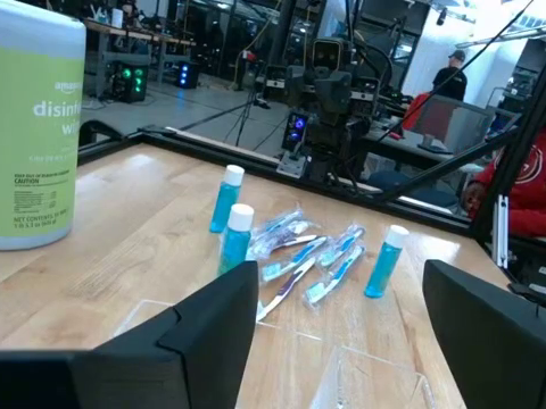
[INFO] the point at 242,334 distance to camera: 9 centimeters
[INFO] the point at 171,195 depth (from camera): 58 centimeters
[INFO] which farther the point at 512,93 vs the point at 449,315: the point at 512,93
